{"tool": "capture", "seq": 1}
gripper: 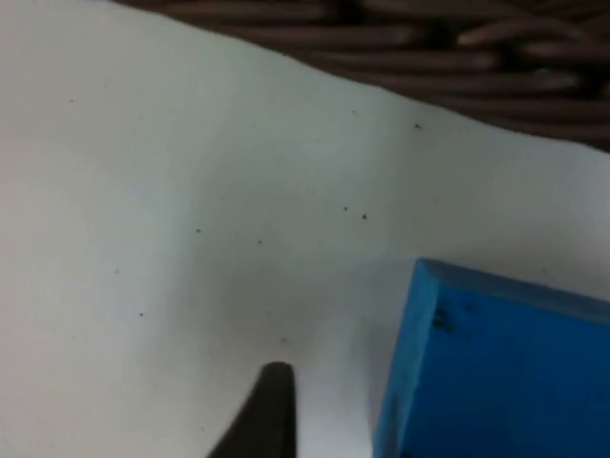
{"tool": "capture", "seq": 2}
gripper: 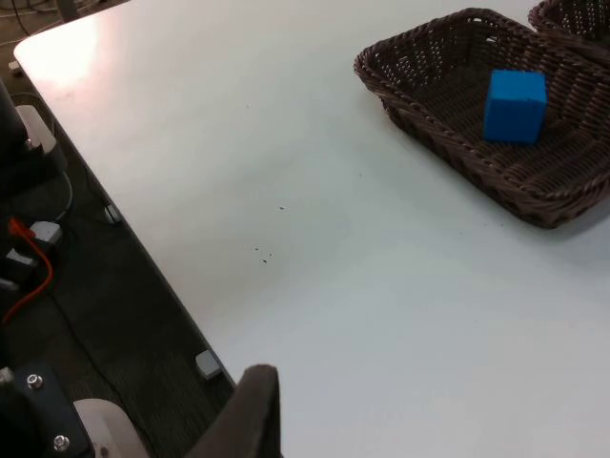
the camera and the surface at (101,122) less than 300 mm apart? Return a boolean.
False

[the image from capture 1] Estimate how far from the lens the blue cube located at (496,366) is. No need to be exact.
90 mm

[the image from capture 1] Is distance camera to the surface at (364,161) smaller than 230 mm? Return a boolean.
True

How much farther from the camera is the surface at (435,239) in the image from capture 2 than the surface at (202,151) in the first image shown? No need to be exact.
381 mm

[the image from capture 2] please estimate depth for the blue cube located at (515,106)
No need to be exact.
554 mm

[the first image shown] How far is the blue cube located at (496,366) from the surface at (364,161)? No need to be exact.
65 mm

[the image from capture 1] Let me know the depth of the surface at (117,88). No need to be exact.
147 mm

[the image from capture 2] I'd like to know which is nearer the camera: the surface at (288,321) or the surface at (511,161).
The surface at (288,321)

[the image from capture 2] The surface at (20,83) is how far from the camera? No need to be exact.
2074 mm

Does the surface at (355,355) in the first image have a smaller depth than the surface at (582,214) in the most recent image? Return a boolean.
True

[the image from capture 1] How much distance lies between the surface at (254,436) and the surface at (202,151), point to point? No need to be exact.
80 mm

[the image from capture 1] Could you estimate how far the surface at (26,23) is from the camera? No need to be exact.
149 mm

